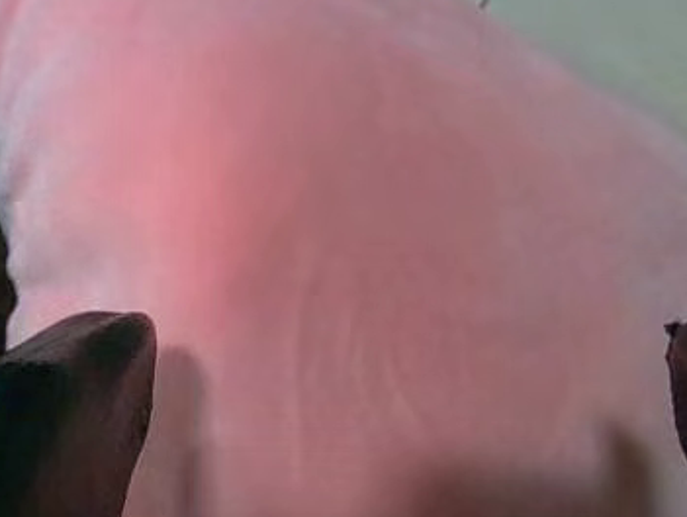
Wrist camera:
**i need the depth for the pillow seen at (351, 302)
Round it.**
14cm

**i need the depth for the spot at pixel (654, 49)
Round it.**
41cm

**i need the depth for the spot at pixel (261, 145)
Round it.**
14cm

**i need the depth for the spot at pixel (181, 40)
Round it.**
15cm

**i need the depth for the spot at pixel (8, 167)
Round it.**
16cm

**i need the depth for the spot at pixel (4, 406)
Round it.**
7cm

